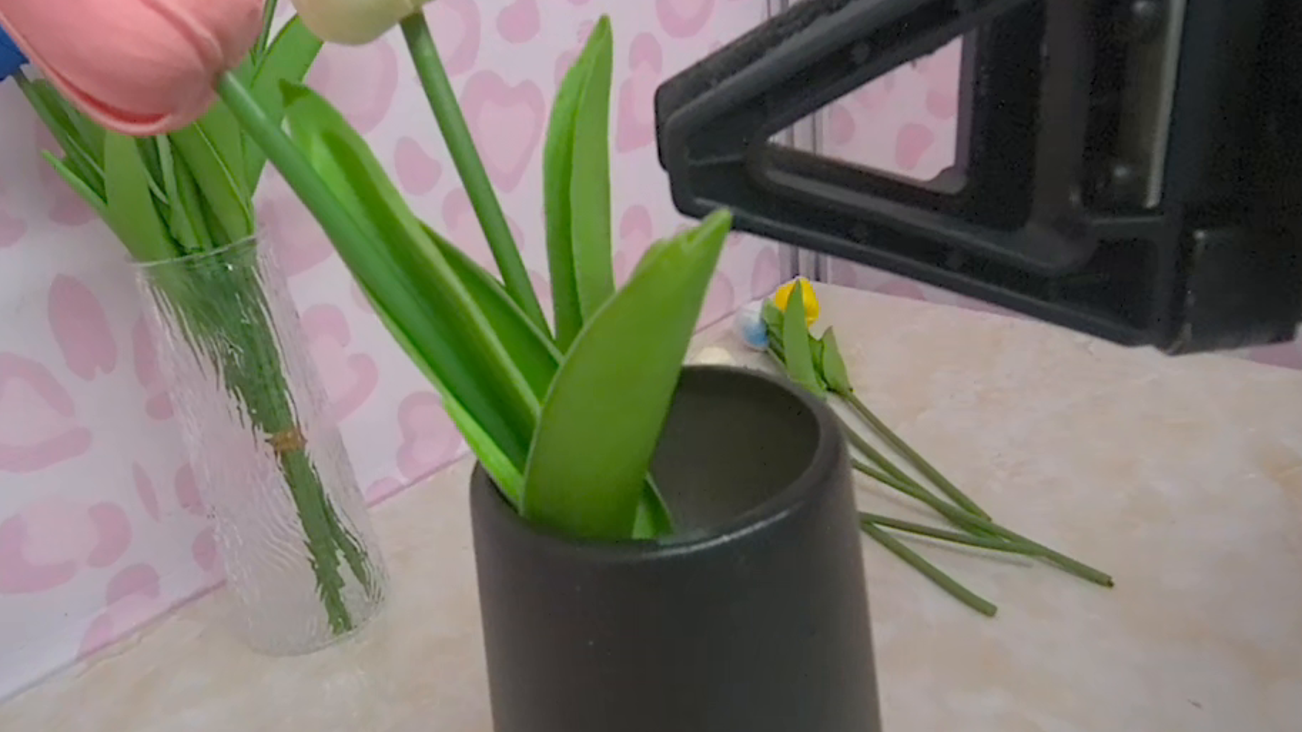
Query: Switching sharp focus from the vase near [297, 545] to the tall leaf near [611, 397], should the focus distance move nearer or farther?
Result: nearer
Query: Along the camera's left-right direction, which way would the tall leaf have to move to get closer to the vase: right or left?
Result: left
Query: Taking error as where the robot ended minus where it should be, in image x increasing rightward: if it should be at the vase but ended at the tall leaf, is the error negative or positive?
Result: positive
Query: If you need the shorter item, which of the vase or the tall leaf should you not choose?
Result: the vase
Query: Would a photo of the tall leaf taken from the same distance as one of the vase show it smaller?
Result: yes
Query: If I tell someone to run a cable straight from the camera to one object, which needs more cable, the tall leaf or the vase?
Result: the vase
